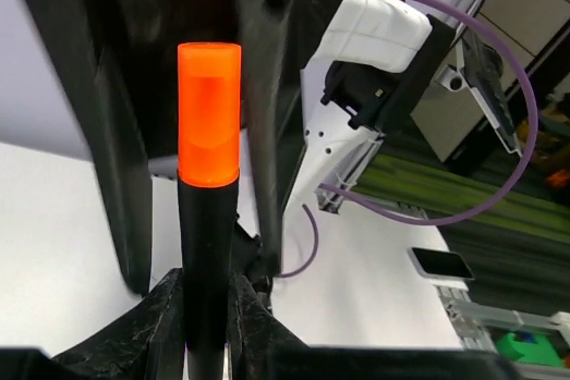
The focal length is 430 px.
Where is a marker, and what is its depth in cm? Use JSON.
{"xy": [208, 66], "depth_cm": 9.7}
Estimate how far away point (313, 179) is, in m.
0.52
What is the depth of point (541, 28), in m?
2.72
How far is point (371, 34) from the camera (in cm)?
35.1
